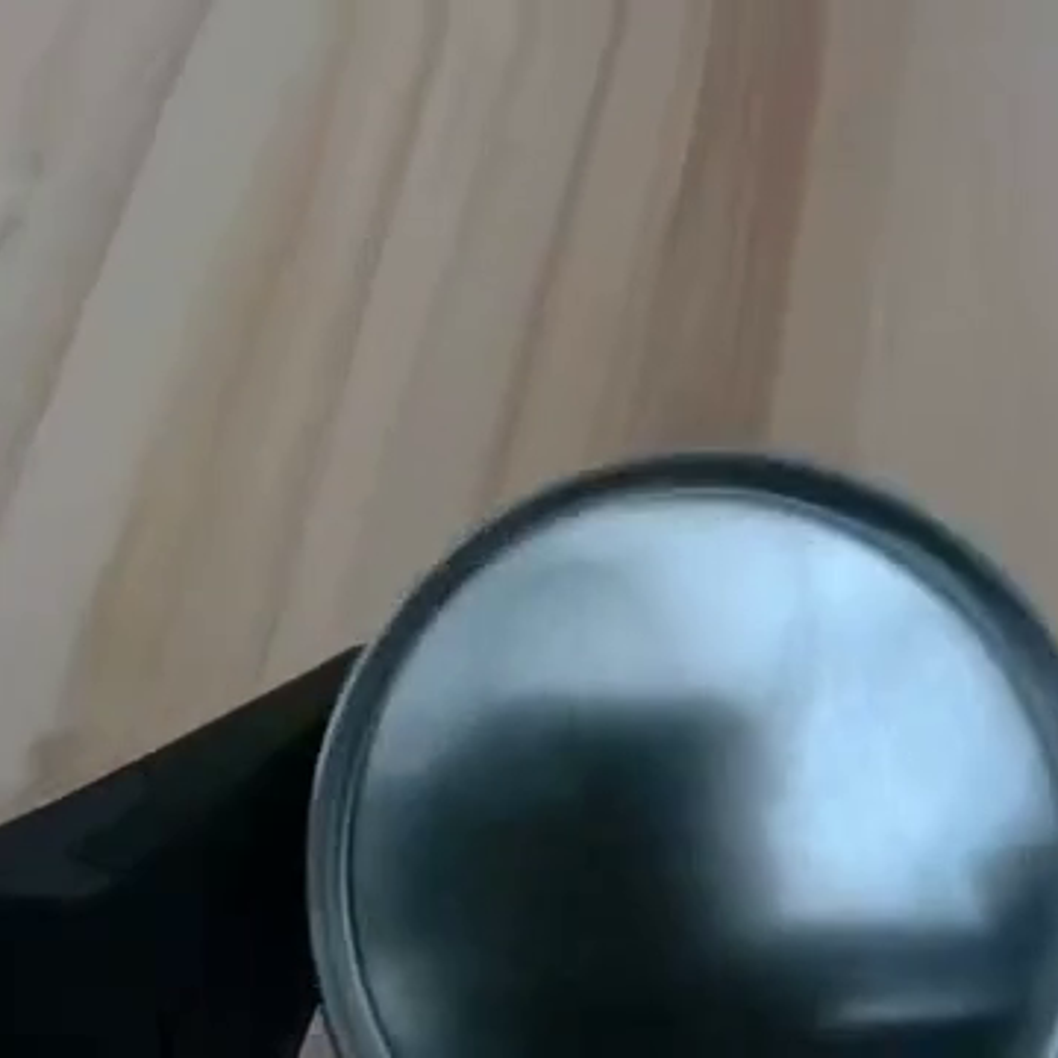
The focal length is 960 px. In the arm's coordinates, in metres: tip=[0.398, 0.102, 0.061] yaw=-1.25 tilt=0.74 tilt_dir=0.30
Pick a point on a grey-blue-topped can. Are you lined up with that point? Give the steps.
Grey-blue-topped can: at (727, 818)
Going straight down, the gripper lands at: (720, 704)
Error right in the image: about -0.003 m
Error up in the image: about -0.016 m
Image right, in the arm's axes = (cos(yaw), sin(yaw)) = (cos(-1.25), sin(-1.25)) = (0.315, -0.949)
Image up, in the arm's axes = (-sin(yaw), cos(yaw)) = (0.949, 0.315)
Move = error right * image right + error up * image up = -0.003 * (0.315, -0.949) + (-0.016) * (0.949, 0.315) = (-0.016, -0.002) m
New position = tip + move = (0.398, 0.102) + (-0.016, -0.002) = (0.382, 0.100) m
Distance to move = sqrt((-0.016)^2 + (-0.002)^2) = 0.016 m
Lined up (within 0.02 m)? 0.016 < 0.02, so yes
